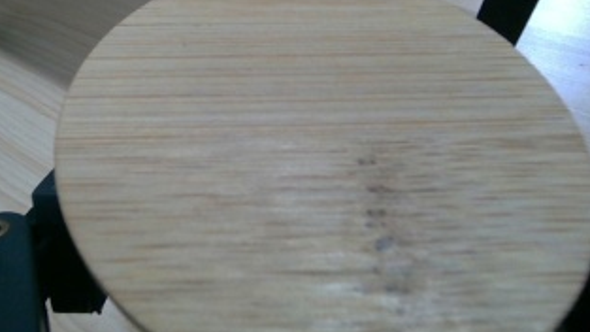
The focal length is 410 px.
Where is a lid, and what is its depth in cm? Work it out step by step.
Pixel: (328, 161)
Edges: (55, 155), (589, 155)
Span in the image = 589 - 55 = 534 px
Actual span ≈ 8.8 cm
Depth = focal length · actual span / span in the image = 410 · 8.8 / 534 = 6.8 cm
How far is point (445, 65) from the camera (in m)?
0.079
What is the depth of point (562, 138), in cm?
6.9
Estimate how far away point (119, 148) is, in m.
0.067
